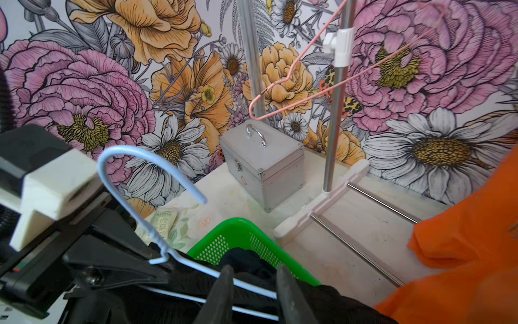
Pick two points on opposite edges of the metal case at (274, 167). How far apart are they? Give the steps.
Actual size ~ 28.0 cm
Endpoints: (238, 126), (295, 191)
Size in the image = sqrt((295 - 238)**2 + (191 - 126)**2) = 86 px
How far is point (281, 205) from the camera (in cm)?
57.4
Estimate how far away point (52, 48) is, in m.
0.39
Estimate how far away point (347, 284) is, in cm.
40.2
